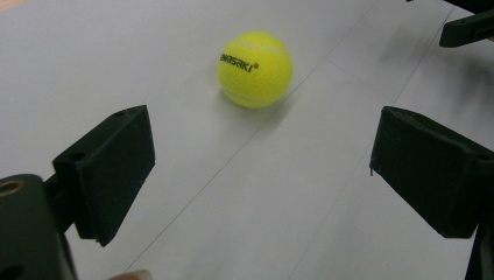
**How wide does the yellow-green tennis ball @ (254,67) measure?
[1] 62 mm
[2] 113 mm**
[1] 62 mm

